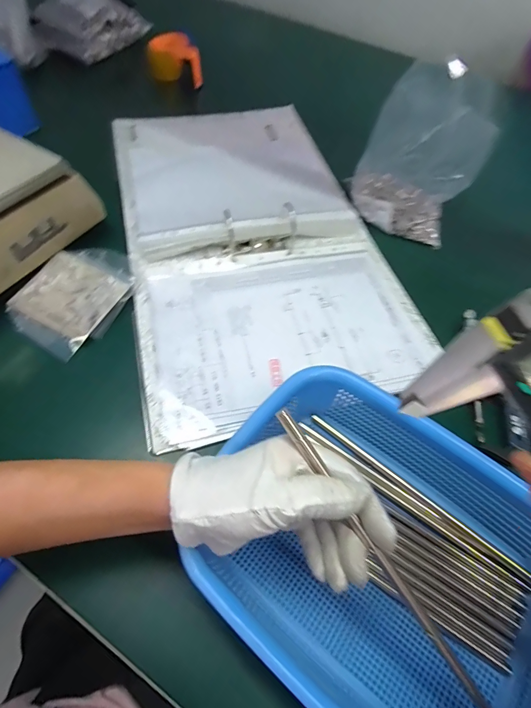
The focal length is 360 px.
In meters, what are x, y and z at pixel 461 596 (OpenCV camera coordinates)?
(0.174, 0.215, 0.321)

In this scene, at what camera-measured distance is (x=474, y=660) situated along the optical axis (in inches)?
11.33

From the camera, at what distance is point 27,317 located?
1.379 ft

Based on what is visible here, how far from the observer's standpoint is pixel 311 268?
0.485m

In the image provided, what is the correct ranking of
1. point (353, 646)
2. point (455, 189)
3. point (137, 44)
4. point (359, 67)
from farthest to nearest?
point (137, 44), point (359, 67), point (455, 189), point (353, 646)

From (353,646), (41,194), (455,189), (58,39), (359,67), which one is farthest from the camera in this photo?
(58,39)

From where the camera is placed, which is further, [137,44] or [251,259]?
[137,44]

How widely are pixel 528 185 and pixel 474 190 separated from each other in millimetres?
137

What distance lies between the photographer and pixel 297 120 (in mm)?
683

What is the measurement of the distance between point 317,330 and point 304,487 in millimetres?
261

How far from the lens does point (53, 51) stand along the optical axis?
2.414 feet

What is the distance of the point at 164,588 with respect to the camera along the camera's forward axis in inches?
13.02

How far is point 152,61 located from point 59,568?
0.862 metres

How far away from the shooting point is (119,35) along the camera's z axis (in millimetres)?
765

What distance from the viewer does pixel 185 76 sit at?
2.346ft

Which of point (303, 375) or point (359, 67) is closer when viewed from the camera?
point (303, 375)

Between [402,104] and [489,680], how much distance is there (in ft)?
1.916

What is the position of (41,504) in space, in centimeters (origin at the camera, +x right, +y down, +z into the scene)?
(-13.8, 9.3, 22.3)

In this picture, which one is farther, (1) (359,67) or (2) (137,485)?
(1) (359,67)

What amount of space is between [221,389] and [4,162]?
1.129ft

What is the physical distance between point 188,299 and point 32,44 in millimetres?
682

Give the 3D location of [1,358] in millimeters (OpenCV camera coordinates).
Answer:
(-332, 6, 455)

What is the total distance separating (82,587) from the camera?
310mm
